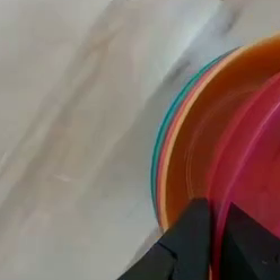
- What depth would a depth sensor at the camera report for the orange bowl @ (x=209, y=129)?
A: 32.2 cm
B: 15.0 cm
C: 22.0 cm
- B
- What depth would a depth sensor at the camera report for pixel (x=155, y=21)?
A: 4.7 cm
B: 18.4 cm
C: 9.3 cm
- B
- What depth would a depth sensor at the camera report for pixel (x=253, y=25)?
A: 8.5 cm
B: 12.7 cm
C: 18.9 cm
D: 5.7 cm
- C
